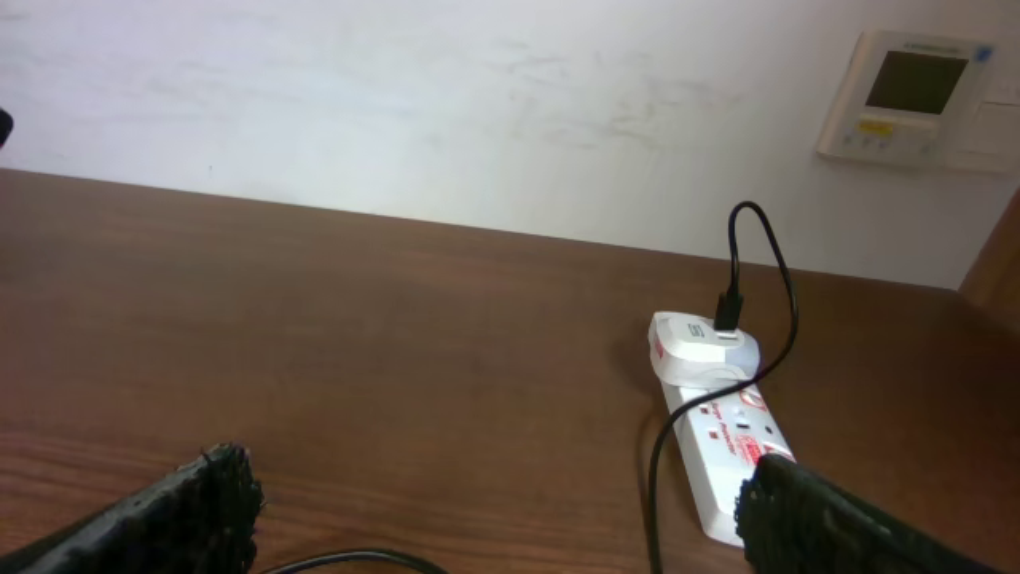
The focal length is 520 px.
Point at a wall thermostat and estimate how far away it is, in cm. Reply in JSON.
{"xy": [914, 98], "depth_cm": 52.8}
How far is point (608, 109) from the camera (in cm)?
55.7
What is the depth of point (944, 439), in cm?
38.7
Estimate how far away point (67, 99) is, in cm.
57.8
